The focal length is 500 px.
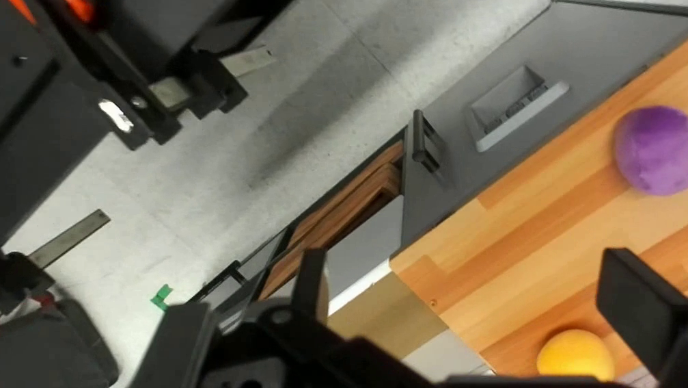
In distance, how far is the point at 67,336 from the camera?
129.3cm

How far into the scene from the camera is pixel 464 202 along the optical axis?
1.459 ft

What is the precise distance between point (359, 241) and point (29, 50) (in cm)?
39.4

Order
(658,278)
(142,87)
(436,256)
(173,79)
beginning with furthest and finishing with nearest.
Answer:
(436,256) > (173,79) > (142,87) > (658,278)

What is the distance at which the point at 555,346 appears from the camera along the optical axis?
0.46 m

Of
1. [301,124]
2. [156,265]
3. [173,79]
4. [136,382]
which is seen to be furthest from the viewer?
[156,265]

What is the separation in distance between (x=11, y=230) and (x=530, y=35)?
2.501ft

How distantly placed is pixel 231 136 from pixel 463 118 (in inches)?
21.66

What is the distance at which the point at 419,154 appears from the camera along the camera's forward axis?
1.934ft

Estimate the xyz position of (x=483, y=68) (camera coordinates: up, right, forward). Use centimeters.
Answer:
(22.4, 24.9, 88.8)

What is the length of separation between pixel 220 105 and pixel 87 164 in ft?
3.05

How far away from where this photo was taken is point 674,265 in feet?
1.40

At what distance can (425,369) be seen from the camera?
59.7cm

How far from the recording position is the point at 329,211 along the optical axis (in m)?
0.88

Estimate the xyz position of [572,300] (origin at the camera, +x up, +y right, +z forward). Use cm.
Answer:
(-9.9, 21.4, 45.4)

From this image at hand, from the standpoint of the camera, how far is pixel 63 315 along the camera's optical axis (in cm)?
128.4

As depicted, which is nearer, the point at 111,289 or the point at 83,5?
the point at 83,5

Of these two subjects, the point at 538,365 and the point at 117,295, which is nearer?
the point at 538,365

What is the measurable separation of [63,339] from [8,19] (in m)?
1.22

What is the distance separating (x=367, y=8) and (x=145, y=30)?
0.73m

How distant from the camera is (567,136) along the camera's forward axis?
0.40 m

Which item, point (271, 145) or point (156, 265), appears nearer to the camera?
point (271, 145)

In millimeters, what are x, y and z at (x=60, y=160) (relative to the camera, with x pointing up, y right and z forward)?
(21, -182, 337)
